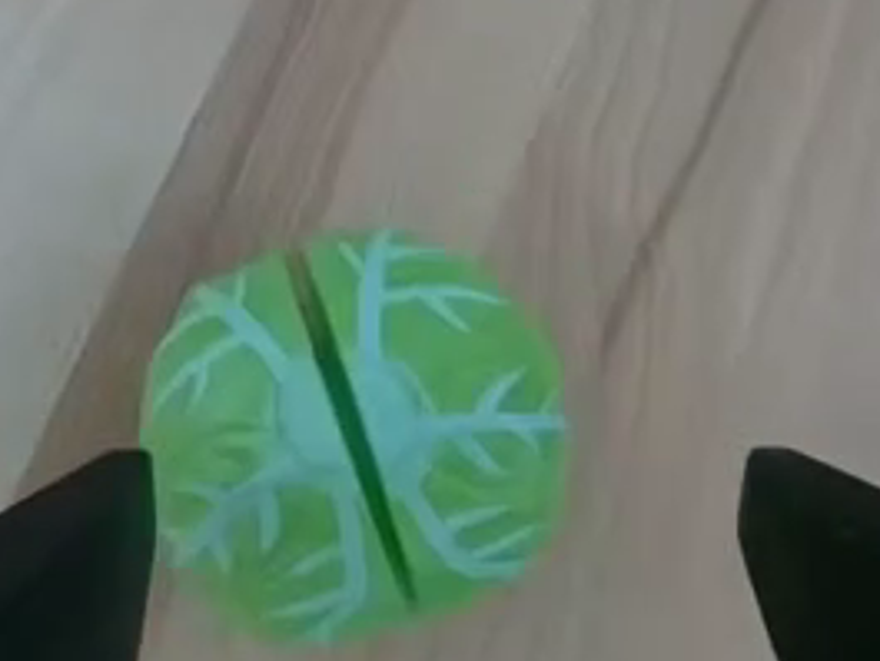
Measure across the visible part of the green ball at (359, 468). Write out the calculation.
Actual size ~ 4.5 cm
Edges: (325, 239), (384, 630)
Size in the image = sqrt((384 - 325)**2 + (630 - 239)**2) = 395 px
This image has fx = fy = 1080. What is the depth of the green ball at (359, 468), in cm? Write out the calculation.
Distance = focal length * actual size / size in the image = 1080 * 4.5 / 395 = 12.3 cm
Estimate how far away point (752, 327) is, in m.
0.172
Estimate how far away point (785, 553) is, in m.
0.097
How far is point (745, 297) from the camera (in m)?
0.172
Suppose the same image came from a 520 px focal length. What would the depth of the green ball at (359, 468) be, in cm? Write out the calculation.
Distance = focal length * actual size / size in the image = 520 * 4.5 / 395 = 5.9 cm
